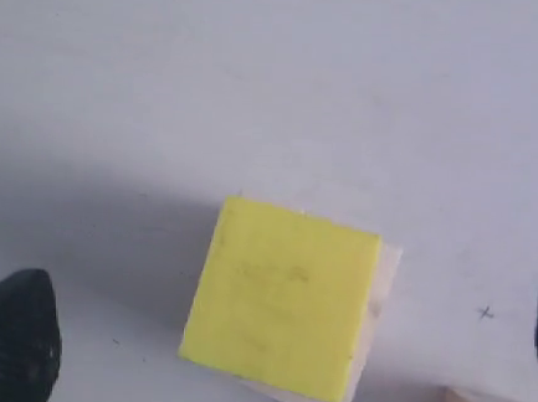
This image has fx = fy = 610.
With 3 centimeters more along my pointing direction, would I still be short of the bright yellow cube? Yes
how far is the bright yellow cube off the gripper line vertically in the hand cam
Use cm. Just 6.2 centimeters down.
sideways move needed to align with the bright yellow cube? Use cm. For the bright yellow cube: 0.6 centimeters to the left.
